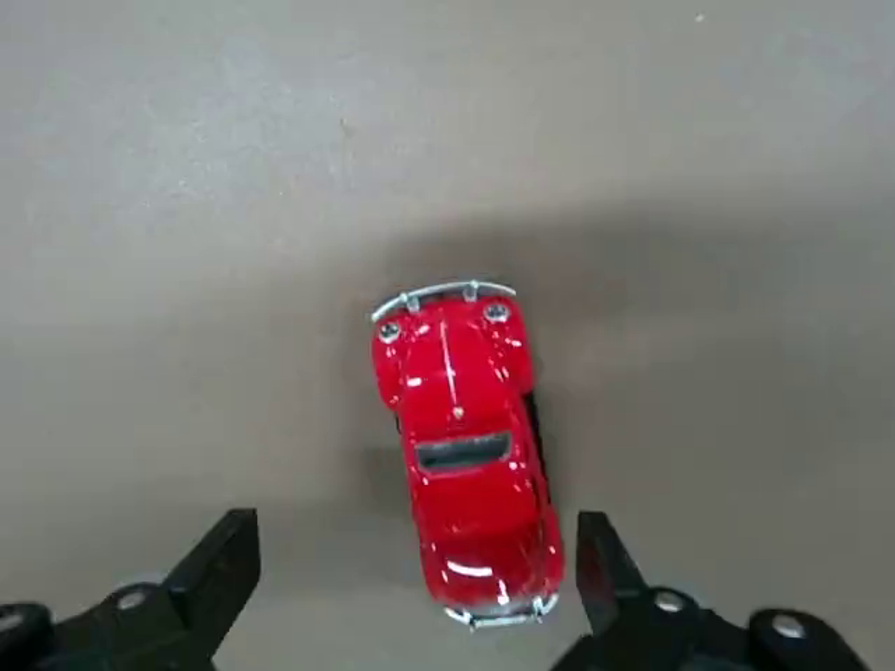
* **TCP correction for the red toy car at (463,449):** Right: 1.2 centimetres and up: 2.2 centimetres.
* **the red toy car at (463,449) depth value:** 15.0 centimetres.
